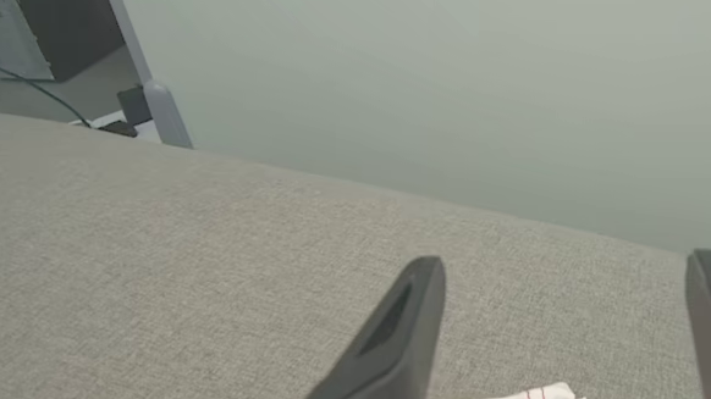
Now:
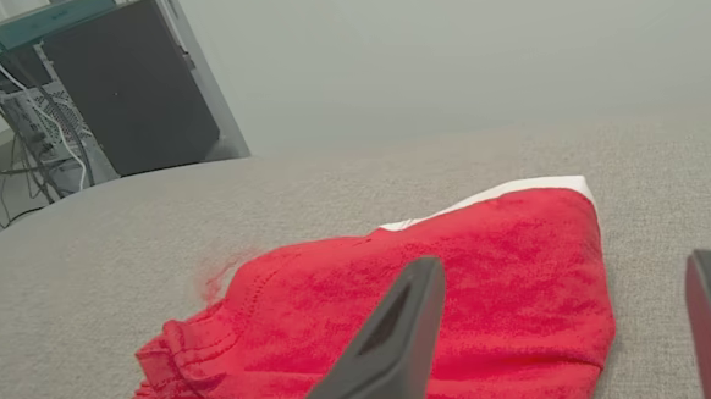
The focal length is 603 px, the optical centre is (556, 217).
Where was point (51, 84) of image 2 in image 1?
out of view
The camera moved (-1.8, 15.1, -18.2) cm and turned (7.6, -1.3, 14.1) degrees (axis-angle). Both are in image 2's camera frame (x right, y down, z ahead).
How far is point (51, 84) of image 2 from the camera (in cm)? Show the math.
Same point in image 1: out of view, so can't triangulate
Depth ≈ 123.5 cm
